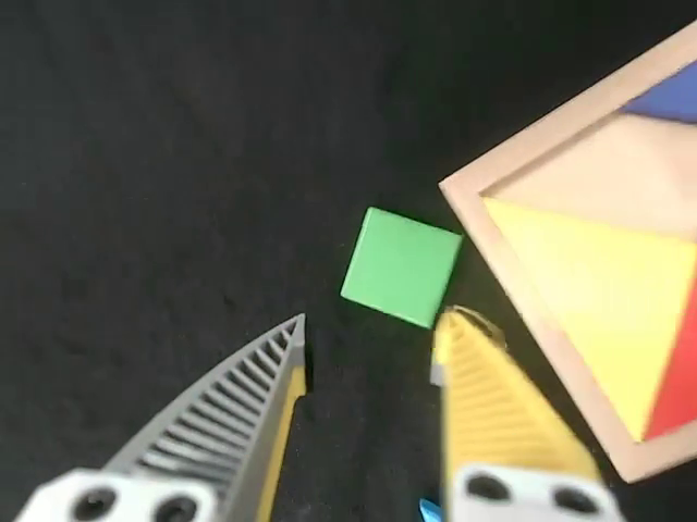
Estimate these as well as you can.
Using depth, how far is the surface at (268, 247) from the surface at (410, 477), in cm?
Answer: 10.5 centimeters
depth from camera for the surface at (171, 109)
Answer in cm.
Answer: 20.0 centimeters
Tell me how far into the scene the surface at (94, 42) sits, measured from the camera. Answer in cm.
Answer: 20.5 centimeters
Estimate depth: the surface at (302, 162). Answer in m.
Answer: 0.191 meters
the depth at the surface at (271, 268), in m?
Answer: 0.197 meters
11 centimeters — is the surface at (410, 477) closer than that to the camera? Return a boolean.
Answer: False
